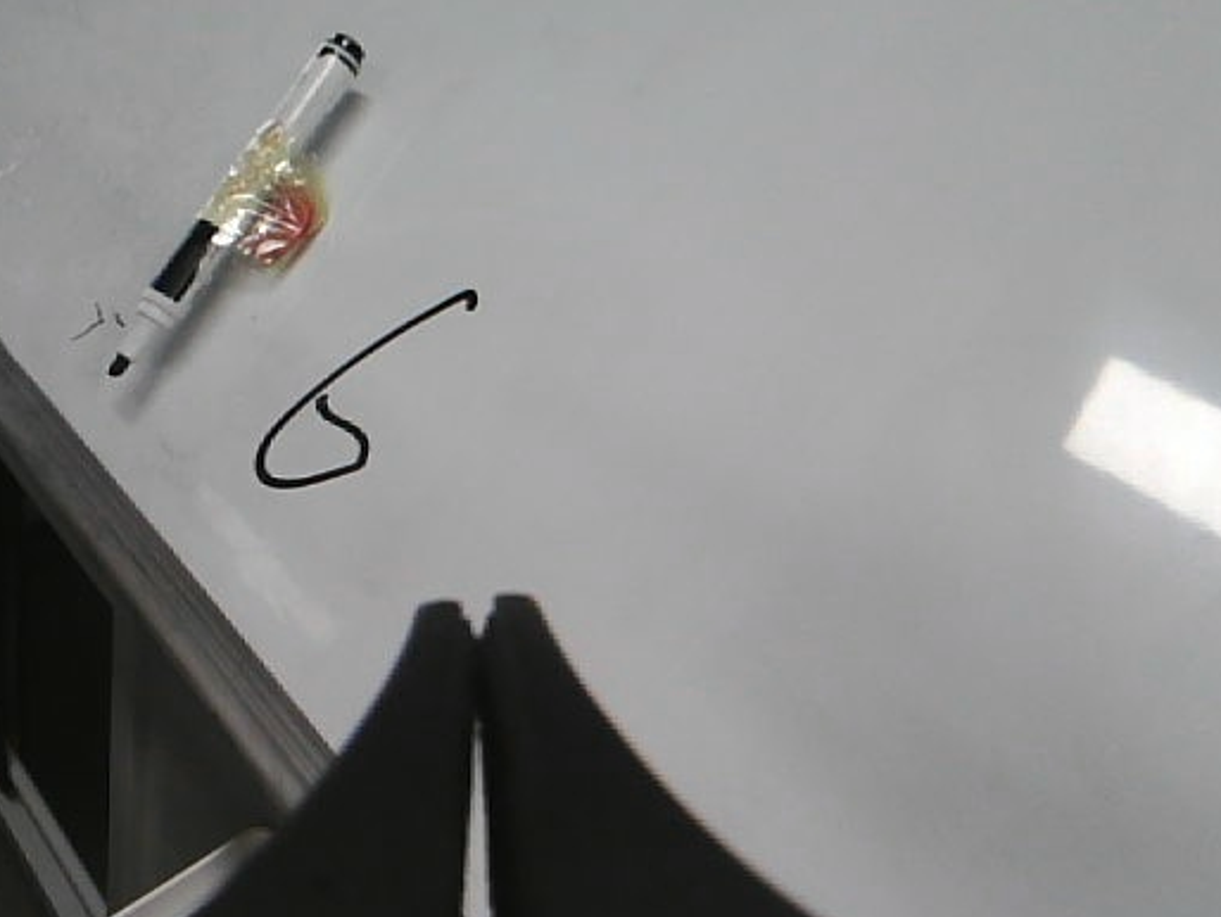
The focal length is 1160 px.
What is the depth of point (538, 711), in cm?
8.8
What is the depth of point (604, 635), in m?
0.297
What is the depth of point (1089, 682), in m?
0.251
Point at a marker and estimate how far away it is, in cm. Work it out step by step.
Pixel: (264, 212)
Edge pixels: (214, 194), (295, 253)
Size in pixels = sqrt((295 - 214)**2 + (253 - 194)**2) = 100 px
True size ~ 3.3 cm
Distance = focal length * true size / size in pixels = 1160 * 3.3 / 100 = 38.3 cm
